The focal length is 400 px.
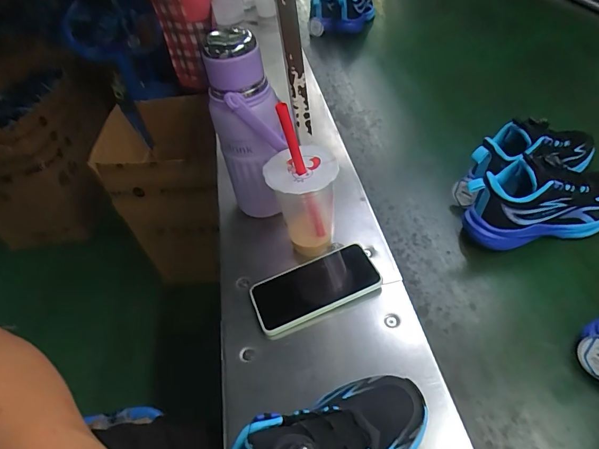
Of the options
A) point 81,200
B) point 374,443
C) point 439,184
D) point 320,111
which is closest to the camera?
point 374,443

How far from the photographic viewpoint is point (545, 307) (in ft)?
1.58

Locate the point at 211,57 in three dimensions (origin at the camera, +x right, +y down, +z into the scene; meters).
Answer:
(-0.098, -0.188, 0.448)

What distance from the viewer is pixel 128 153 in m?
1.32

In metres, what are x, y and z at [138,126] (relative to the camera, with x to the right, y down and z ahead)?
(-0.597, -0.366, 1.491)

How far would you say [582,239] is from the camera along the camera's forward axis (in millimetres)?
542

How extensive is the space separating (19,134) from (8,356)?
147.3 cm

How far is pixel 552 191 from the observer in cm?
49.0

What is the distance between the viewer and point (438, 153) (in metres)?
0.71

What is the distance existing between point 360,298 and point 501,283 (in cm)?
19.4

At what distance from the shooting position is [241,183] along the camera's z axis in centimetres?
57.8

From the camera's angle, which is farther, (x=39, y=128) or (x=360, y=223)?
(x=39, y=128)

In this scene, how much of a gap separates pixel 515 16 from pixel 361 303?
4.169 ft

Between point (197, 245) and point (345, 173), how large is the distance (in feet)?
2.61

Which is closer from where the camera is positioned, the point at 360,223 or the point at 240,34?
the point at 240,34

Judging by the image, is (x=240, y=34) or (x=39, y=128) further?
(x=39, y=128)

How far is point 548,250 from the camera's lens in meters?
0.54

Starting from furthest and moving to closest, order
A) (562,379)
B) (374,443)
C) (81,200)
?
(81,200) > (562,379) > (374,443)

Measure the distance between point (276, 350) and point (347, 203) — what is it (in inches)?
10.63

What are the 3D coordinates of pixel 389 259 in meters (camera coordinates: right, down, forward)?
(0.123, 0.047, 0.537)

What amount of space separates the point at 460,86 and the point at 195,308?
3.605 feet

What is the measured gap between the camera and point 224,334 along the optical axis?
1.622 ft

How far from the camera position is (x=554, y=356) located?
1.481 feet
